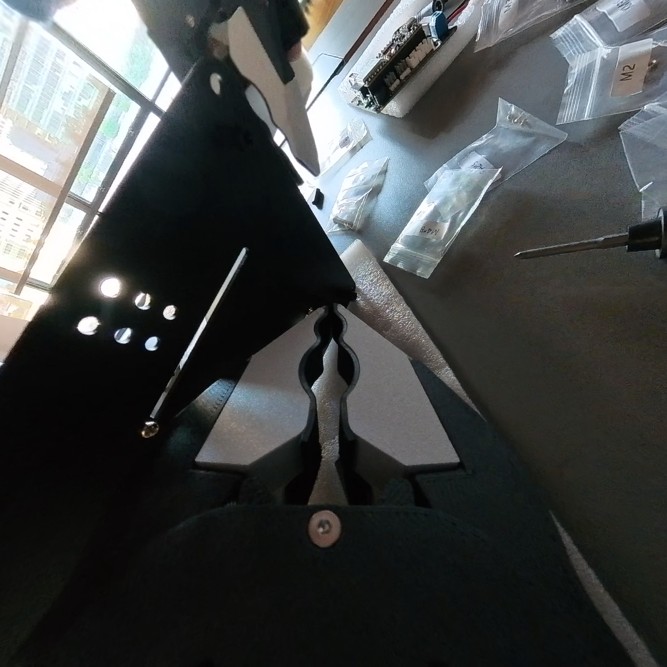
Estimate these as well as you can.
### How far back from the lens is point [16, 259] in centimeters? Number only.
296.8

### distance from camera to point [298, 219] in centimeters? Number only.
11.2

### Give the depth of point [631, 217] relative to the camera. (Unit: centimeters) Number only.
10.4

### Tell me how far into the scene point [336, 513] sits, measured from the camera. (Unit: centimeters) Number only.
5.2

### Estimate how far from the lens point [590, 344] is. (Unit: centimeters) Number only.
9.9

